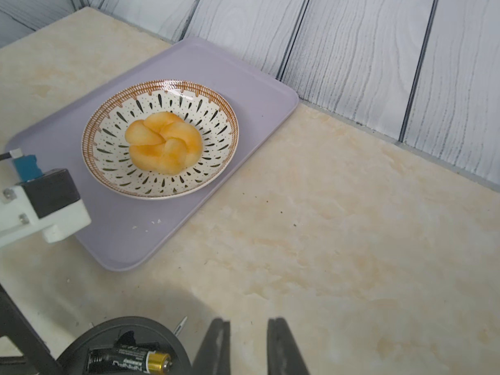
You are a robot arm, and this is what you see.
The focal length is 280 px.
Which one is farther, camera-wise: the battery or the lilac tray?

the lilac tray

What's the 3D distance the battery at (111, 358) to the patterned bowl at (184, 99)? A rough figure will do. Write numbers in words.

thirty-one centimetres

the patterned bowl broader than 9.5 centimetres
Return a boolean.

true

